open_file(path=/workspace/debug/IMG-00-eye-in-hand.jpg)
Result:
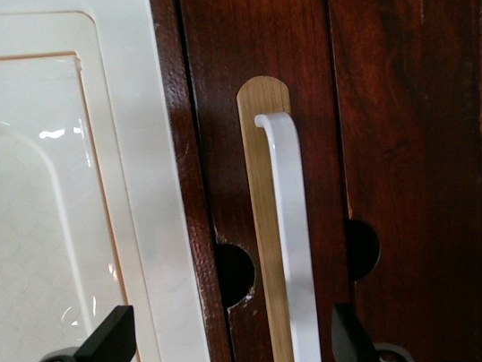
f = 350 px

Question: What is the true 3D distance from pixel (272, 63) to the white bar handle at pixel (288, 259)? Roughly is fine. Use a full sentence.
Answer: The Euclidean distance from pixel (272, 63) to the white bar handle at pixel (288, 259) measures 11 centimeters.

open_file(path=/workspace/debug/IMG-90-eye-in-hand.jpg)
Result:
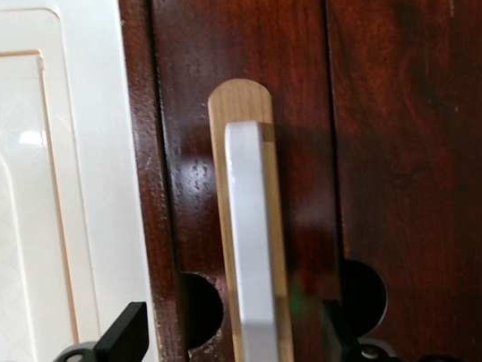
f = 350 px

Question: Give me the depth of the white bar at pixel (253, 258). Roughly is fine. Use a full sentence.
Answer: The white bar at pixel (253, 258) appears at a camera distance of 14 centimeters.

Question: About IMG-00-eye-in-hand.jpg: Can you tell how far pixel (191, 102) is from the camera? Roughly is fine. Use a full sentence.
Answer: From where the picture was taken, pixel (191, 102) is about 19 centimeters away.

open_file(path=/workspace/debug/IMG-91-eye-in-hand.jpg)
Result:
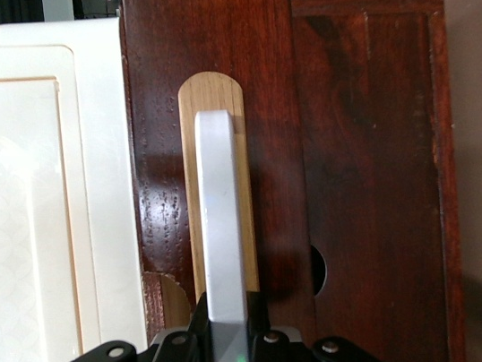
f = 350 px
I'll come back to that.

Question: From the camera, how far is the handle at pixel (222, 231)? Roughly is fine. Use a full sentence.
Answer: The handle at pixel (222, 231) lies at roughly 13 centimeters from the camera.

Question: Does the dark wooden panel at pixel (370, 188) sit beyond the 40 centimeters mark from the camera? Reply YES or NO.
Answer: NO

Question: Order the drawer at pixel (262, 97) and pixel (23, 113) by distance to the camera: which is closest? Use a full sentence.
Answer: Looking at the drawer at pixel (262, 97) and pixel (23, 113), the camera sits closer to the drawer at pixel (262, 97).

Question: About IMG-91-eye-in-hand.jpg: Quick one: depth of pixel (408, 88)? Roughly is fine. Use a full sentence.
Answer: Seen from the camera, pixel (408, 88) lies at a depth of 22 centimeters.

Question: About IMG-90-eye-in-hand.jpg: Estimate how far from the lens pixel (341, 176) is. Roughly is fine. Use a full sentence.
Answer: Judging by eye, pixel (341, 176) is 16 centimeters from the camera.

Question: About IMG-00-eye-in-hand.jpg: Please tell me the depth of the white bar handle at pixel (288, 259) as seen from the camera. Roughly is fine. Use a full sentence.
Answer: From the lens, the white bar handle at pixel (288, 259) is about 18 centimeters away.

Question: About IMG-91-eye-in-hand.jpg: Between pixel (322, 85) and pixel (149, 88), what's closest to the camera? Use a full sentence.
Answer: Looking at pixel (322, 85) and pixel (149, 88), the camera sits closer to pixel (149, 88).

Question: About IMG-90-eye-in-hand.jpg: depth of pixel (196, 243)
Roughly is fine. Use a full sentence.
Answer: Along the camera's viewing axis, pixel (196, 243) is 17 centimeters out.

